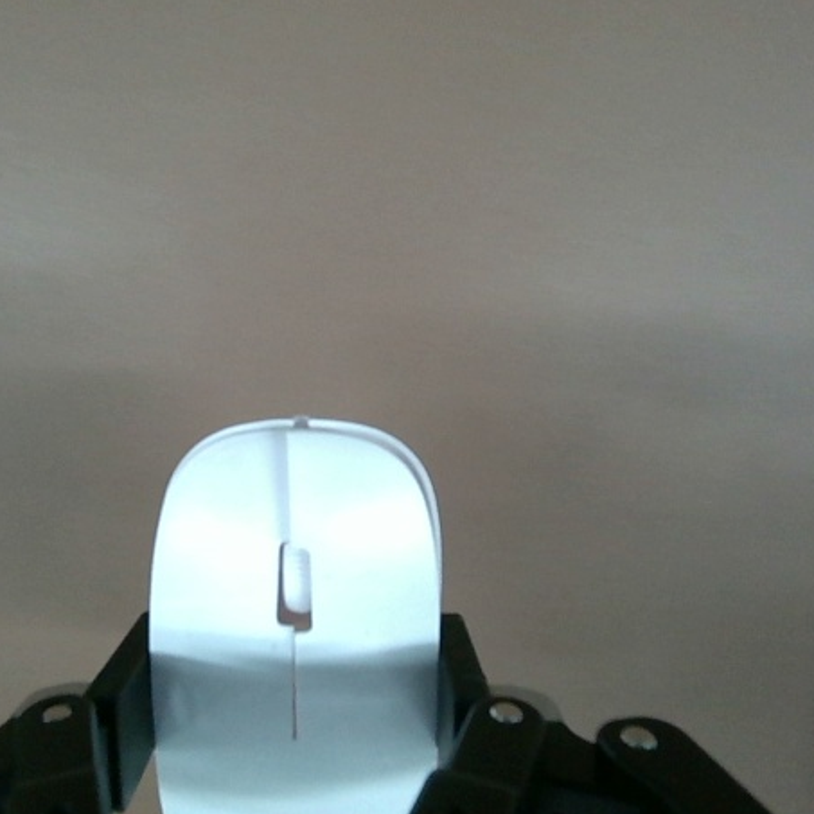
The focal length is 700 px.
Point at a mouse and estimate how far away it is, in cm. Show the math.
Location: (295, 568)
Edge pixels: (150, 623), (439, 623)
Apparent size = 439 - 150 = 289 px
Actual size ≈ 5.7 cm
Distance = focal length * actual size / apparent size = 700 * 5.7 / 289 = 13.8 cm
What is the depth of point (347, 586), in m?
0.135
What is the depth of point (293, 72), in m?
0.274
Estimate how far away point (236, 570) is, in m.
0.135
